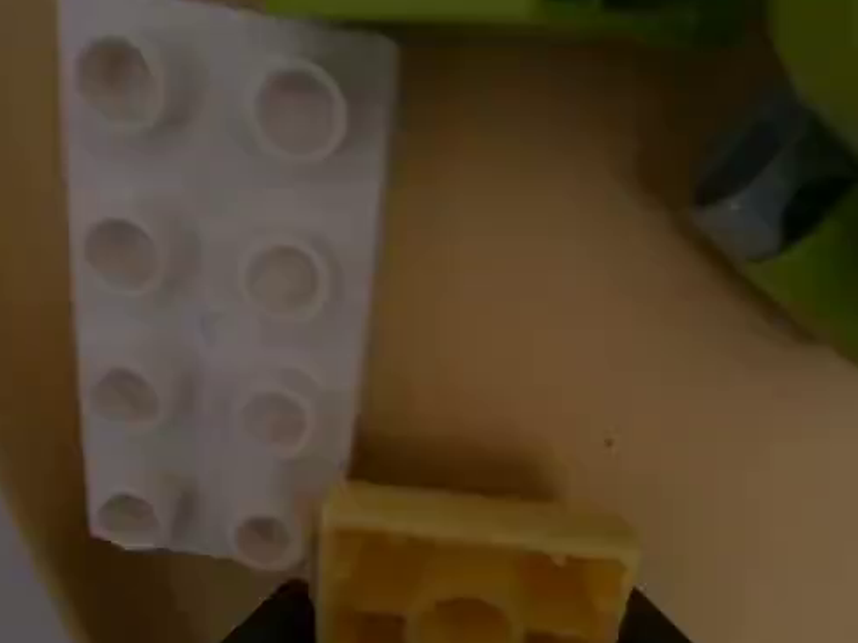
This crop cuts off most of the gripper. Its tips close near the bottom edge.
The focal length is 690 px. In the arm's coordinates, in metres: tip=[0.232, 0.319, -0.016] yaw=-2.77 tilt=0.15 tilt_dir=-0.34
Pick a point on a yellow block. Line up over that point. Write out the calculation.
Yellow block: pixel (469, 635)
Going straight down, the gripper lands at: (453, 613)
Offset right in the image ≈ 0.004 m
Offset up in the image ≈ 0.015 m, ignoring height (the point only appears below the landing spot because of the viewpoint)
Image right, in the arm's axes = (cos(yaw), sin(yaw)) = (cos(-2.77), sin(-2.77)) = (-0.932, -0.363)
Image up, in the arm's axes = (-sin(yaw), cos(yaw)) = (0.363, -0.932)
Move = offset right × image right + offset up × image up = 0.004 × (-0.932, -0.363) + 0.015 × (0.363, -0.932) = (0.002, -0.015) m
New position = tip + move = (0.232, 0.319) + (0.002, -0.015) = (0.234, 0.304) m
Distance to move = √(0.002² + (-0.015)²) = 0.015 m
Lined up already (within 0.02 m)? 0.015 < 0.02, so yes
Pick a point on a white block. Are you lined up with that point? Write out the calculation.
White block: pixel (217, 279)
Going straight down, the gripper lands at: (453, 613)
Offset right in the image ≈ -0.025 m
Offset up in the image ≈ 0.047 m
Image right, in the arm's axes = (cos(yaw), sin(yaw)) = (cos(-2.77), sin(-2.77)) = (-0.932, -0.363)
Image up, in the arm's axes = (-sin(yaw), cos(yaw)) = (0.363, -0.932)
Move = offset right × image right + offset up × image up = -0.025 × (-0.932, -0.363) + 0.047 × (0.363, -0.932) = (0.040, -0.035) m
New position = tip + move = (0.232, 0.319) + (0.040, -0.035) = (0.272, 0.284) m
Distance to move = √(0.040² + (-0.035)²) = 0.053 m
Lined up (within 0.02 m)? 0.053 ≥ 0.02, so no
